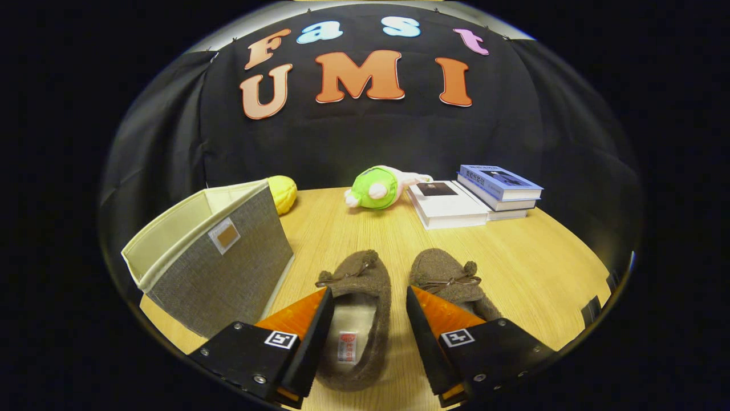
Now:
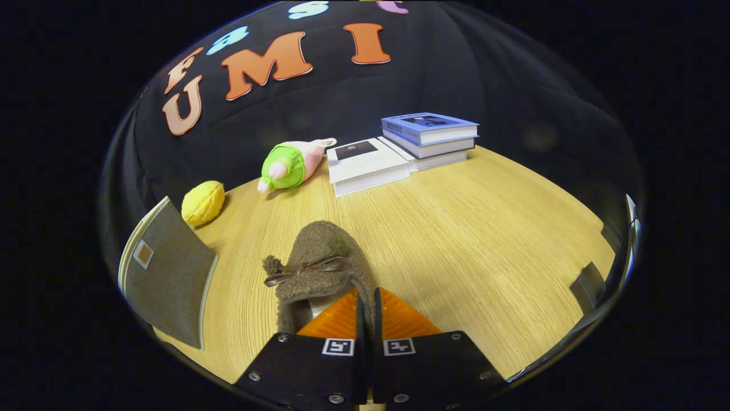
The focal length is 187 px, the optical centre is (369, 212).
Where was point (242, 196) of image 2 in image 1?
[314, 201]
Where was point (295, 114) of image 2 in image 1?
[381, 139]
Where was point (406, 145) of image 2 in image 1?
[485, 196]
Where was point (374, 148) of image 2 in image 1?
[453, 192]
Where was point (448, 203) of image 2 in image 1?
[515, 250]
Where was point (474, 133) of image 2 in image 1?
[538, 196]
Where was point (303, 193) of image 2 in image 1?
[390, 217]
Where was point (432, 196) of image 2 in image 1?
[503, 242]
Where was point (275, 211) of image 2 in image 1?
[363, 227]
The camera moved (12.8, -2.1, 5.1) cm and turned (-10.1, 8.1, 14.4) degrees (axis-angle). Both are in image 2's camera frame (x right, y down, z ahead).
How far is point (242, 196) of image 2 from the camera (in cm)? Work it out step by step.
Match in image 1: (314, 201)
Lens distortion: too large to triangulate
Depth ≈ 49.3 cm
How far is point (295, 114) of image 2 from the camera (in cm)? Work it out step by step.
Match in image 1: (381, 139)
Lens distortion: too large to triangulate
Depth ≈ 56.2 cm
